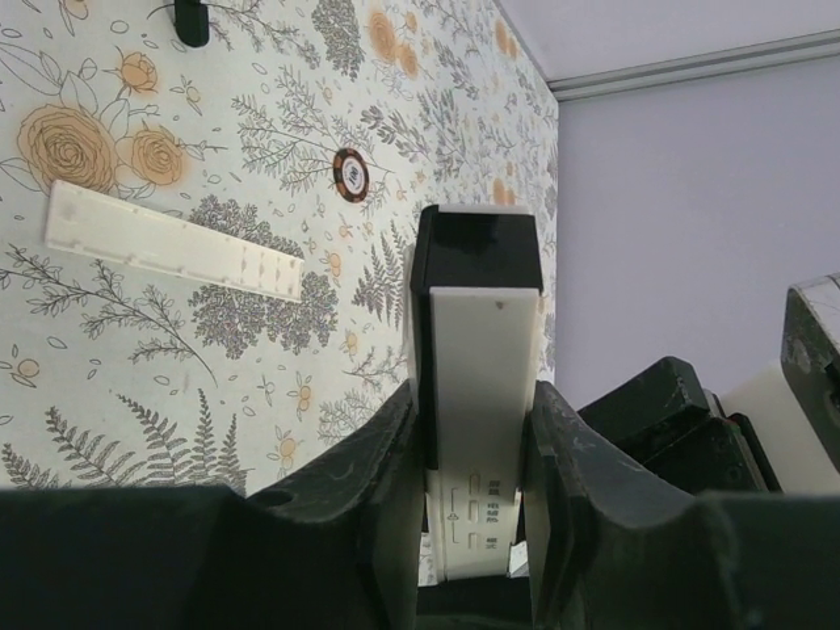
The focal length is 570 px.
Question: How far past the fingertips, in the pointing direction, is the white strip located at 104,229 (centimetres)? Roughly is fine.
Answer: Roughly 11 centimetres.

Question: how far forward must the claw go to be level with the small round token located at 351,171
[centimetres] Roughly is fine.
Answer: 27 centimetres.

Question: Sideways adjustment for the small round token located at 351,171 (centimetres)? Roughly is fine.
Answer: It's 10 centimetres left.

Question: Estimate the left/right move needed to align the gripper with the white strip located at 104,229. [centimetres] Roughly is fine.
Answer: 17 centimetres left, approximately.

